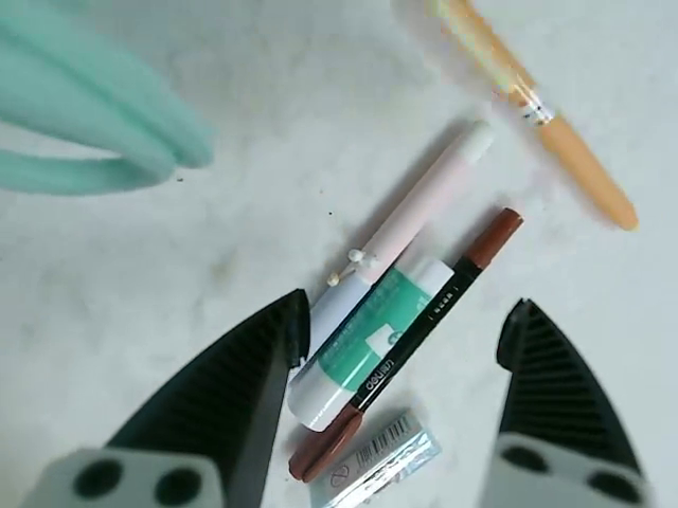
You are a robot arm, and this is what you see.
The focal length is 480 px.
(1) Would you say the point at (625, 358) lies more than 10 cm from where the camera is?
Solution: Yes
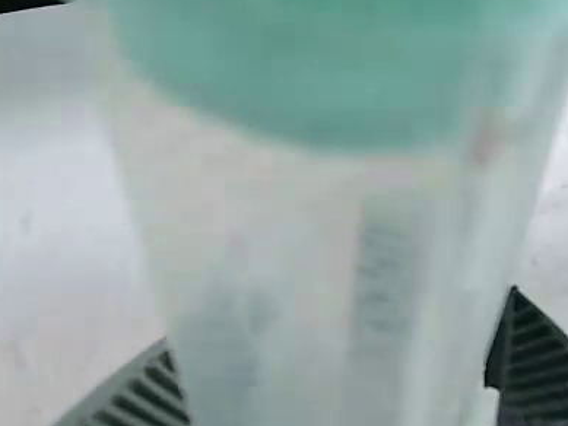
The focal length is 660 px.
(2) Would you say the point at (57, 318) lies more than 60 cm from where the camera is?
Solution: No
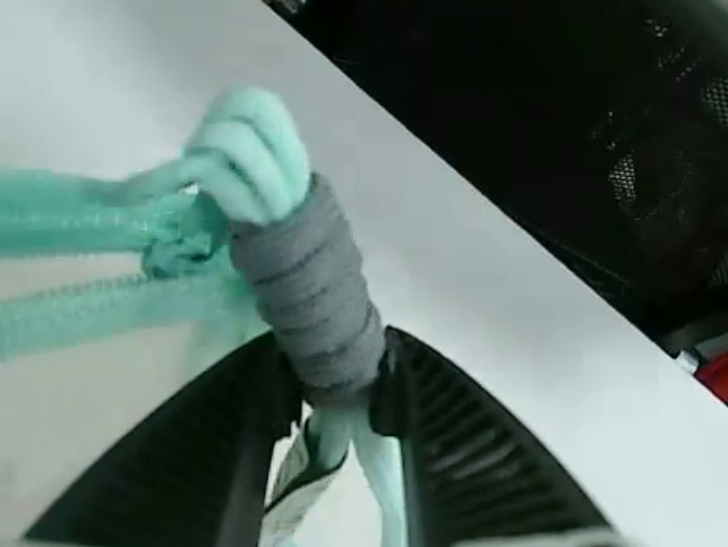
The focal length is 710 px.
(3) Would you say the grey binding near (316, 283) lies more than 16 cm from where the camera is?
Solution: No
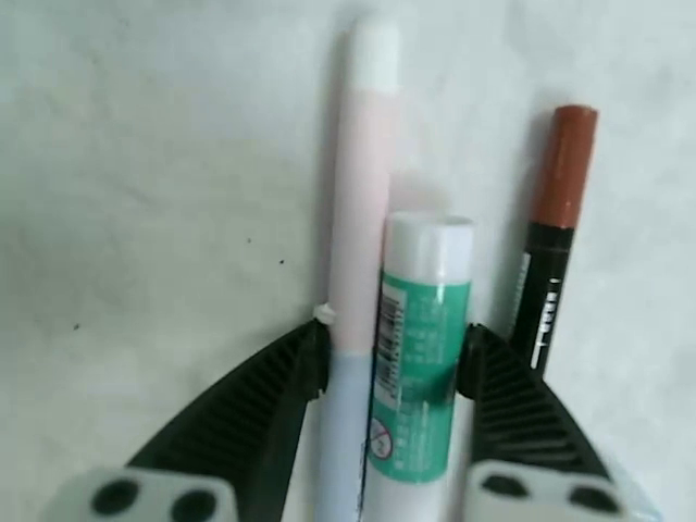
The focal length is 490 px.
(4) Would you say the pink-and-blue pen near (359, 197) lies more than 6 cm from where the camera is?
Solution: Yes
